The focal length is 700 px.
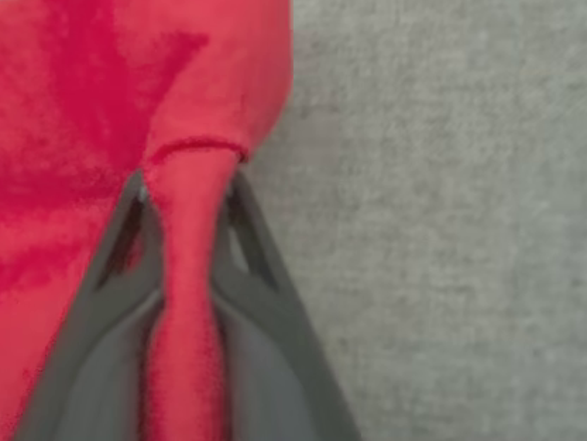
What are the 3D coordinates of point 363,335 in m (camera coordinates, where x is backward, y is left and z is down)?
(-0.112, -0.010, 0.017)

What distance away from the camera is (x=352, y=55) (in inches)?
5.35

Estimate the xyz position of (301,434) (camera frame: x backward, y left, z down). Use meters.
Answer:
(-0.067, 0.000, 0.019)

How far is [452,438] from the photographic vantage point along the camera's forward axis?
105 millimetres

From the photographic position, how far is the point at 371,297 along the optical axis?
11.4cm

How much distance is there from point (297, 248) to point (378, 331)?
0.060ft

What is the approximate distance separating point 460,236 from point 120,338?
0.06 m

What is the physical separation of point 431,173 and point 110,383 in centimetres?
7.1

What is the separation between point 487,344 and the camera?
4.33 inches

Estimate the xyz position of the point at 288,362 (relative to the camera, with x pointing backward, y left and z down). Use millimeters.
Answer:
(-73, 1, 14)

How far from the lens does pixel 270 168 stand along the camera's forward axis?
0.13 meters

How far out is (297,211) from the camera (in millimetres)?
122

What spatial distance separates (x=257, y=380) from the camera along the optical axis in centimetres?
7.1

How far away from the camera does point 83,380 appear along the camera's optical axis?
6.9cm

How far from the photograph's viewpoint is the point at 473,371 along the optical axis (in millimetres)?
109
